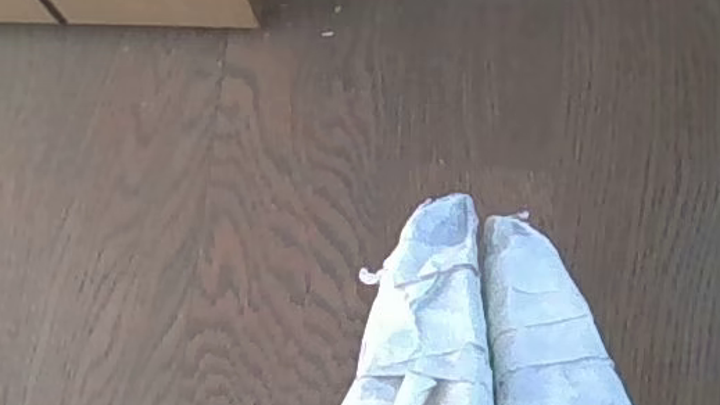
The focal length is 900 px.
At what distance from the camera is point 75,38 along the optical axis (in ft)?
2.401

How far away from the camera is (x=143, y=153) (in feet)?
2.299

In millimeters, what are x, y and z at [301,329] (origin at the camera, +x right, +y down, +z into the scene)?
(-42, 93, 654)

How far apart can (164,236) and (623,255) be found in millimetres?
338

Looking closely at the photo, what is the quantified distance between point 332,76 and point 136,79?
0.498 feet

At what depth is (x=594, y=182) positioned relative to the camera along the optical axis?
2.214ft

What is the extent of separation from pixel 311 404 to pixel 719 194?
33.6 cm

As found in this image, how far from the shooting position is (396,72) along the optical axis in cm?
70.9

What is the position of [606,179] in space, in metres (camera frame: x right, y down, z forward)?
(0.183, -0.016, 0.675)

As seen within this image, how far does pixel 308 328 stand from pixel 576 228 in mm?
209

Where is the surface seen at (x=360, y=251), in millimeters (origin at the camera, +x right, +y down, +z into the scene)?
(0, 37, 668)

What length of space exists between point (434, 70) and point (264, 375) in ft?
0.870

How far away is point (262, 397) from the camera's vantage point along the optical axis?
642 millimetres

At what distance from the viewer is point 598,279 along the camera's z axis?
651 mm

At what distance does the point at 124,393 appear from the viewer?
0.648 meters

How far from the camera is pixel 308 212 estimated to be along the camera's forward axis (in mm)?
680

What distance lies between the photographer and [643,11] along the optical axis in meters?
0.712

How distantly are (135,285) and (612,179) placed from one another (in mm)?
361
